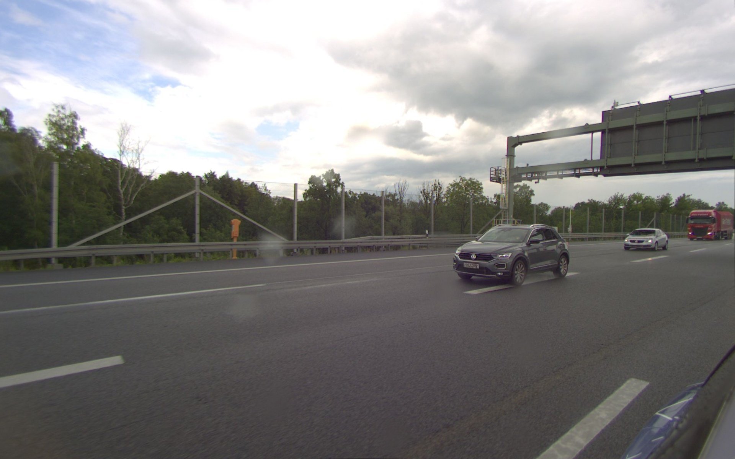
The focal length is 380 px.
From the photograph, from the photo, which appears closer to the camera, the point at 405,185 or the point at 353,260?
the point at 353,260

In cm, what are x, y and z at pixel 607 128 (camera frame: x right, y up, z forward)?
(2105, 800, 3264)

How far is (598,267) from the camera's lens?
43.2ft

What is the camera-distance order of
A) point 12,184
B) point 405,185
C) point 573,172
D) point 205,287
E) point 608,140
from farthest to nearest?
point 405,185, point 12,184, point 573,172, point 608,140, point 205,287

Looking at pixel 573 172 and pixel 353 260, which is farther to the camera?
pixel 573 172

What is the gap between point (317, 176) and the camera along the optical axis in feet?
208

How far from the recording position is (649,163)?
3033cm

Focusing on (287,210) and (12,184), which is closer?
(12,184)

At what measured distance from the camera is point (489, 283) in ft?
31.6

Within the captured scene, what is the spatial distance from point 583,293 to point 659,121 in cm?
2999

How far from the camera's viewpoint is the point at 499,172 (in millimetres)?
38367

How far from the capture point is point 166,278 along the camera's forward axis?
10277 millimetres

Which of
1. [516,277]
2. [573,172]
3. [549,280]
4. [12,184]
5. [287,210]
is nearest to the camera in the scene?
[516,277]

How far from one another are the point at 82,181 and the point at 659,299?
5361 cm

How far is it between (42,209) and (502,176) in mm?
45303

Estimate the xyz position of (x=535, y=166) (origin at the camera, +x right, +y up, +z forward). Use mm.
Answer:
(16608, 5359, 36421)

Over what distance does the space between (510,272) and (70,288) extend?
10322 mm

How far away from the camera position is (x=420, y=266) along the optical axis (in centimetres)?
1337

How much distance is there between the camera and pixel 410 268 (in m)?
12.8

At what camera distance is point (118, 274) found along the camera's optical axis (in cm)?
1113

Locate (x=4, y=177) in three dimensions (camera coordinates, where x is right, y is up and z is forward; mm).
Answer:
(-35889, 4616, 38036)

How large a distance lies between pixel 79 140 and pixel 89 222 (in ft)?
40.1

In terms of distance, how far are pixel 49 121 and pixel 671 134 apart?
59.8m
